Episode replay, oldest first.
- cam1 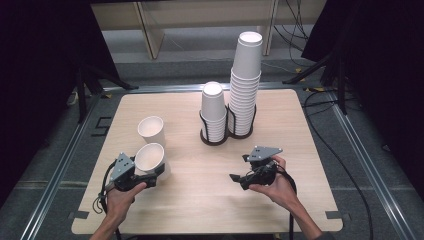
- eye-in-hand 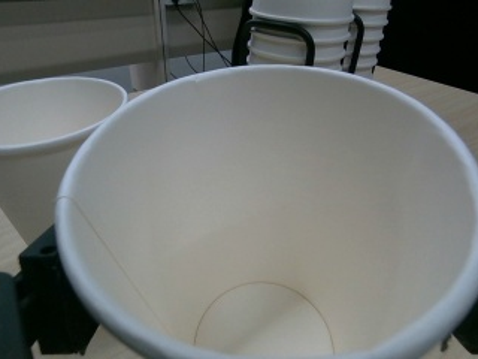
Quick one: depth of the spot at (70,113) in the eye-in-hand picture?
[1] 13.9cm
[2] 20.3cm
2
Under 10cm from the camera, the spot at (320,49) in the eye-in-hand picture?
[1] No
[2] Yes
1
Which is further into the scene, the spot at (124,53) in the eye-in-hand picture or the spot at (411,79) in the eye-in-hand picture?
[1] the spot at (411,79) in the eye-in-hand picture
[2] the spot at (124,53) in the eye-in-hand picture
2
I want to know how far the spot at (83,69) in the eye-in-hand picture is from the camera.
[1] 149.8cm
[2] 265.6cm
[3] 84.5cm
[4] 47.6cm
1
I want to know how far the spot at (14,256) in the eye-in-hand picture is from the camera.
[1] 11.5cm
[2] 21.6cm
2
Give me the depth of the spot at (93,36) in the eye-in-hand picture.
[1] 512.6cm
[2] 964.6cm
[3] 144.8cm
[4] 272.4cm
3
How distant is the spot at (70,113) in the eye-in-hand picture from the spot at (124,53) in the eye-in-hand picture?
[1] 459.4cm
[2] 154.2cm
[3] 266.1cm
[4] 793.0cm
2
